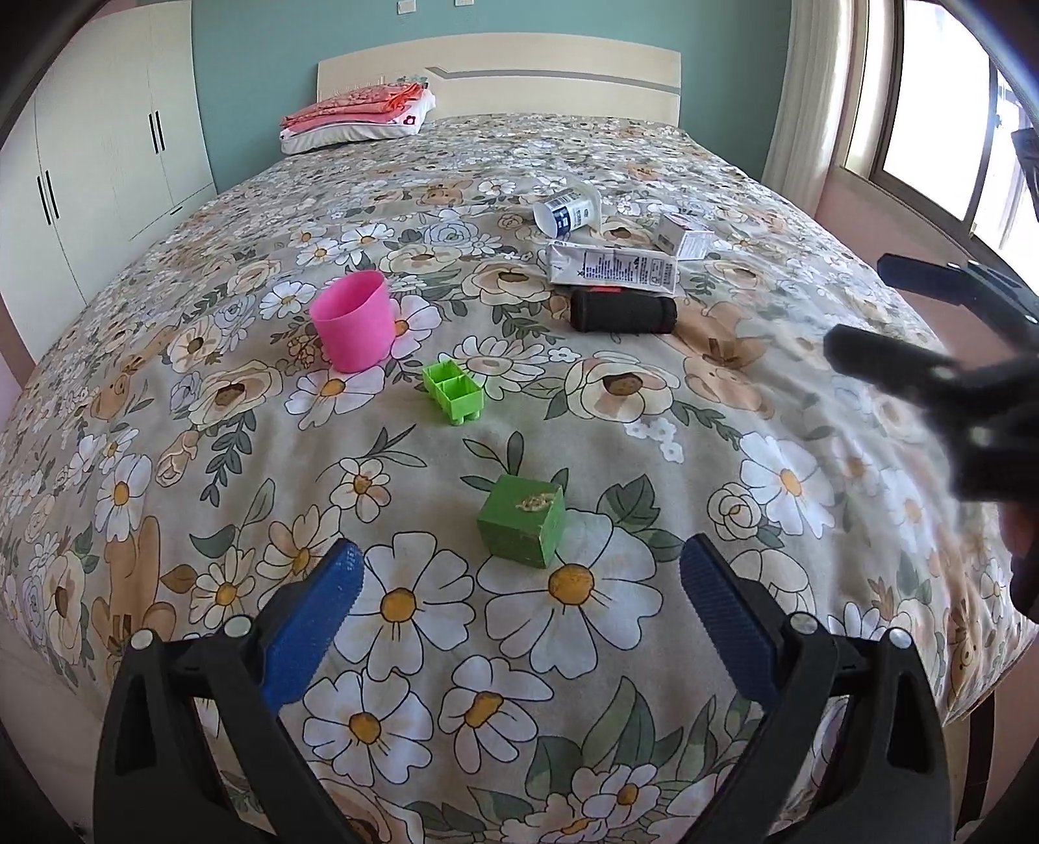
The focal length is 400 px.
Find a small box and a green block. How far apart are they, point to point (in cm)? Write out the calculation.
Small box: pixel (680, 235), depth ≈ 39.4 cm
Green block: pixel (521, 520), depth ≈ 16.5 cm
Gap in the image plane ≈ 32.0 cm
Depth gap = 39.4 − 16.5 = 22.9 cm
Distance = √(gap in the image plane² + depth gap²) = √(32.0² + 22.9²) = 39.3 cm
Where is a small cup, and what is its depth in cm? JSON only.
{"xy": [351, 315], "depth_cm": 24.5}
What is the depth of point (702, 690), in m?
0.13
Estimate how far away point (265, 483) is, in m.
0.21
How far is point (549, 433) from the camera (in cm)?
23.1
